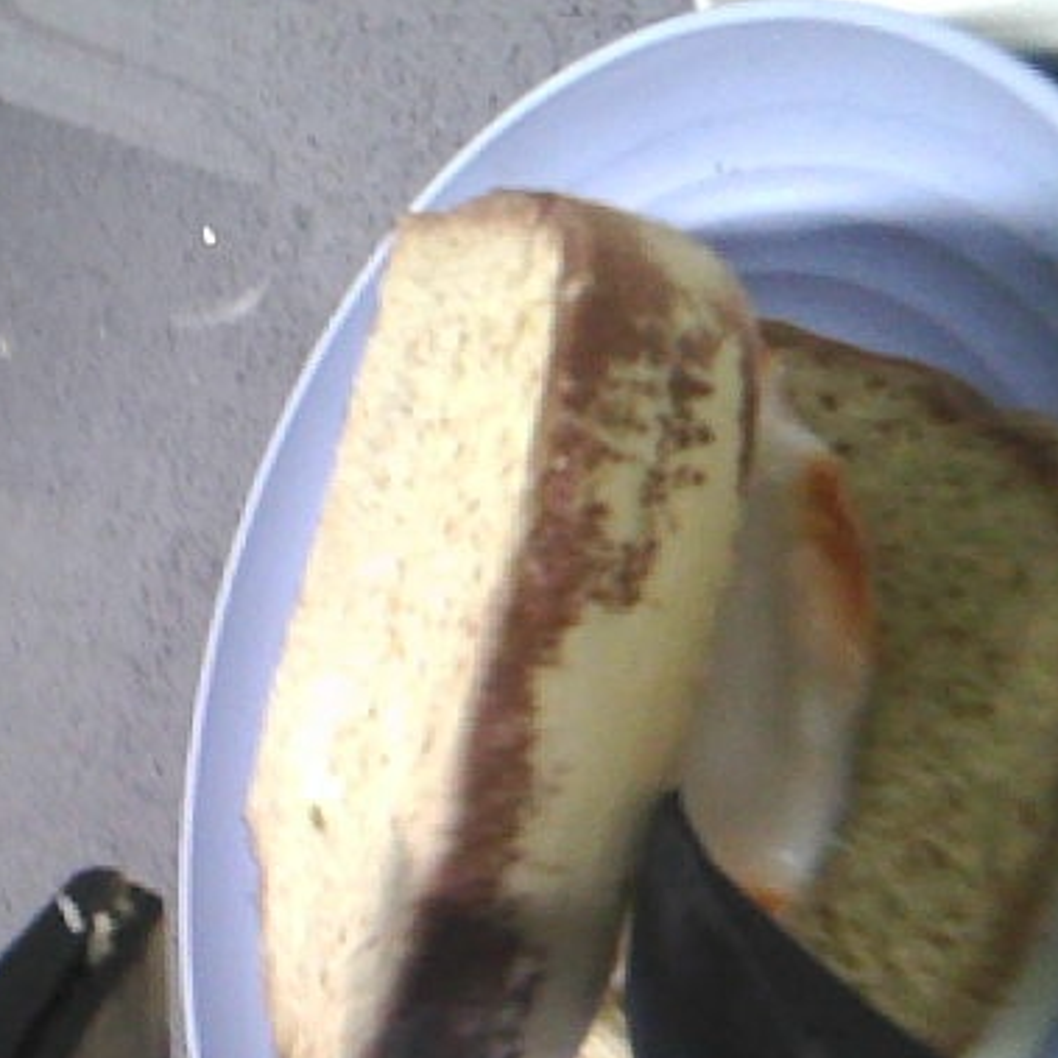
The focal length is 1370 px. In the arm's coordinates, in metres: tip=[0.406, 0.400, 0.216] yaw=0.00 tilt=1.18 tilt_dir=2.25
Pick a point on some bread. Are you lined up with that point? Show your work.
Bread: at (495, 649)
Going straight down, the gripper lands at: (395, 964)
Gap right in the image ≈ 0.021 m
Gap up in the image ≈ 0.021 m
Image right, in the arm's axes = (cos(yaw), sin(yaw)) = (cos(0.00), sin(0.00)) = (1.000, 0.000)
Image up, in the arm's axes = (-sin(yaw), cos(yaw)) = (0.000, 1.000)
Move = gap right × image right + gap up × image up = 0.021 × (1.000, 0.000) + 0.021 × (0.000, 1.000) = (0.021, 0.021) m
New position = tip + move = (0.406, 0.400) + (0.021, 0.021) = (0.427, 0.421) m
Length of the move = √(0.021² + 0.021²) = 0.030 m
Lined up (within 0.02 m)? 0.030 ≥ 0.02, so no
